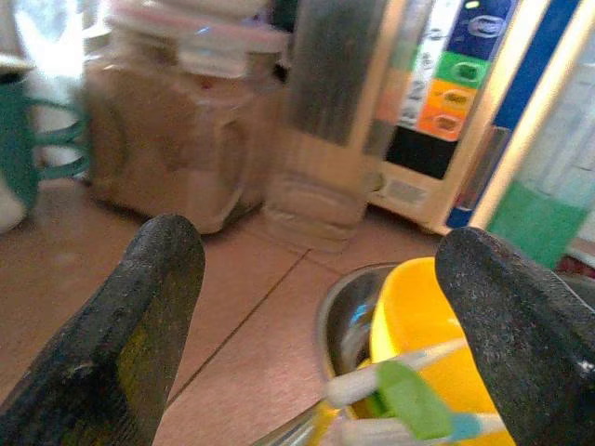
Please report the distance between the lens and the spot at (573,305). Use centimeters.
6.6 cm
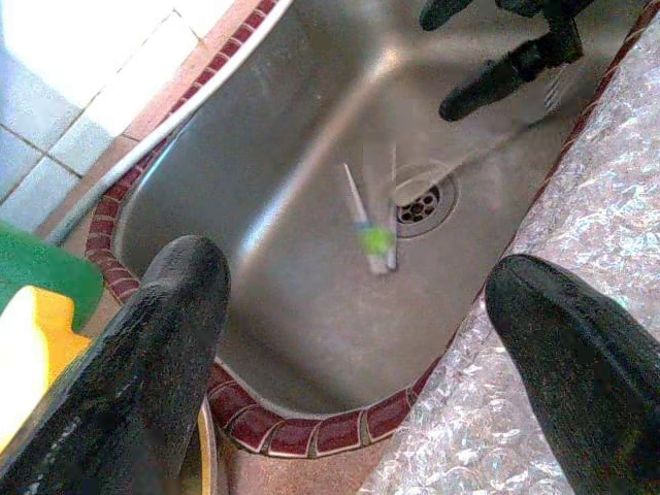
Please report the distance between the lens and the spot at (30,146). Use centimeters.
37.4 cm
